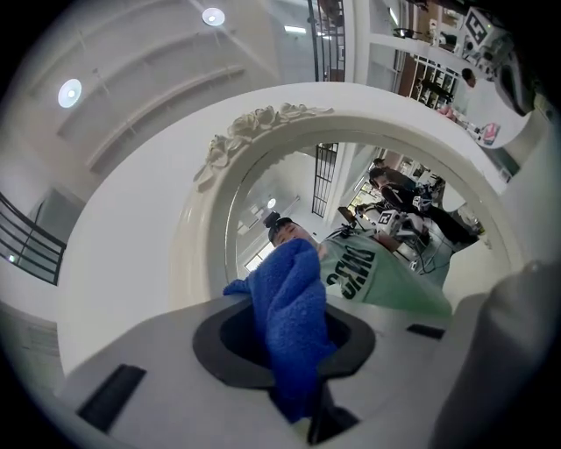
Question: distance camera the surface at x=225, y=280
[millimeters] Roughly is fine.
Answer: 111

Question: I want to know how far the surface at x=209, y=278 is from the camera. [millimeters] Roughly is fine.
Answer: 95

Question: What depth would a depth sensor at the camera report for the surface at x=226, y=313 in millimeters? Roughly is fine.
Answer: 67

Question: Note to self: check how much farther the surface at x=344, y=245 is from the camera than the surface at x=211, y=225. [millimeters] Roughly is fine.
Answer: 445

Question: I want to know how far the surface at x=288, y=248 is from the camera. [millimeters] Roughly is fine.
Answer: 93

